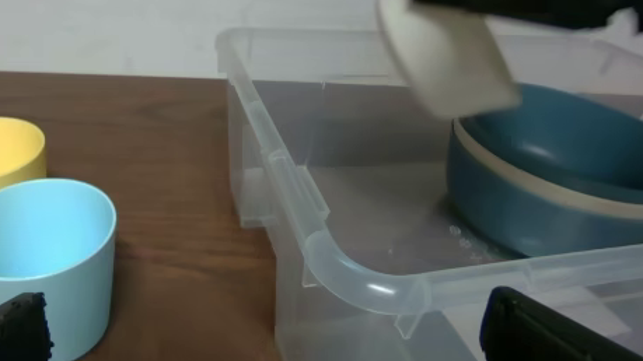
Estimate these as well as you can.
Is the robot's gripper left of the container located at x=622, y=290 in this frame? Yes
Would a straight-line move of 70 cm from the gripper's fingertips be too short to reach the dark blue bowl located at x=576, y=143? No
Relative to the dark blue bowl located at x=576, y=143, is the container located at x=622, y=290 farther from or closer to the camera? closer
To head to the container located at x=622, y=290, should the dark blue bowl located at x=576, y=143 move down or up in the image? down
